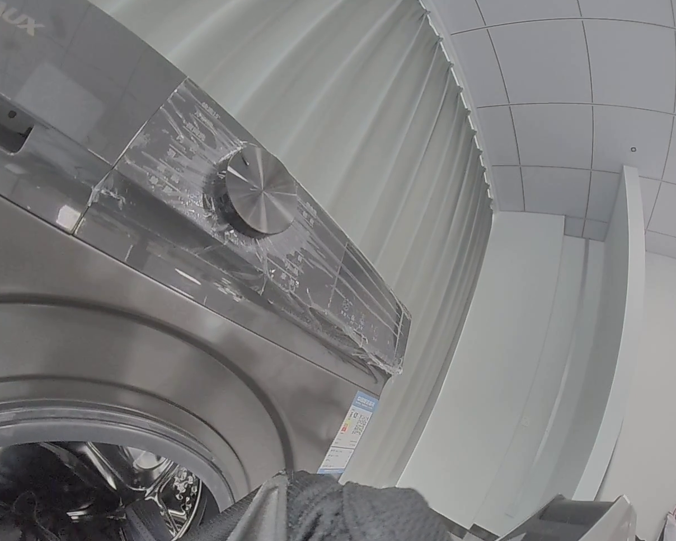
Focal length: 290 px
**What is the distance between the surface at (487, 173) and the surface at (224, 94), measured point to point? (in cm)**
262.4cm

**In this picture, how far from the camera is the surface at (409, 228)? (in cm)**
About 150.5cm from the camera.

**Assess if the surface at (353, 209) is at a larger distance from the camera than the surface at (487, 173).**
no

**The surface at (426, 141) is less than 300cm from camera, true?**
yes

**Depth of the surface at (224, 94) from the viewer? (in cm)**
That's 70.6cm.

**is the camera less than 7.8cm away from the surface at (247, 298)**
no

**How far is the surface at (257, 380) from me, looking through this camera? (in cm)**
I'd estimate 20.8cm.

